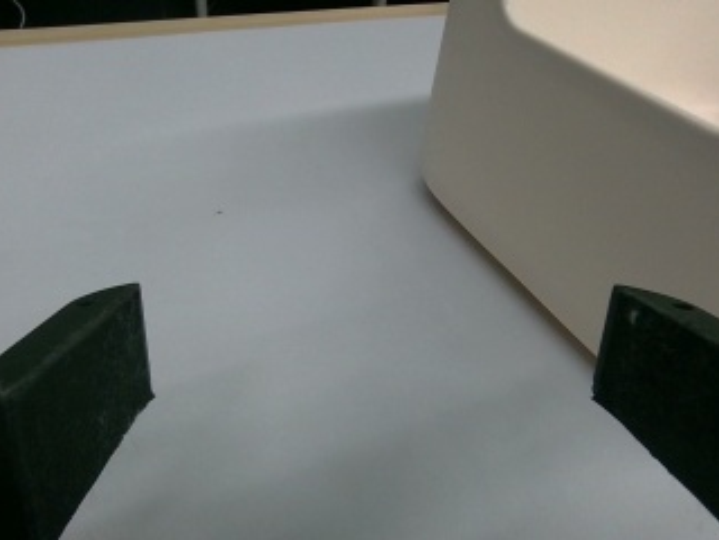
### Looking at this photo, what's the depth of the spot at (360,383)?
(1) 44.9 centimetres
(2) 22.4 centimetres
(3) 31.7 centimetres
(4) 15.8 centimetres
4

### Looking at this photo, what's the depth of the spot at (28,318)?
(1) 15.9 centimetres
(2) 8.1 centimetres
1

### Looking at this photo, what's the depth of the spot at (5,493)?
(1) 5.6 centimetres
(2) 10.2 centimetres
1

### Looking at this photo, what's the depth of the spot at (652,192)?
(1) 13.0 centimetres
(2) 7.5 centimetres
1

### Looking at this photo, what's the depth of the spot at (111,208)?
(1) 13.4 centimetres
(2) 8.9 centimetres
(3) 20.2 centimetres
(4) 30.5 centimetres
3

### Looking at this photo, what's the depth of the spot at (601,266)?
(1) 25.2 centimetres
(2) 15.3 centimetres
2

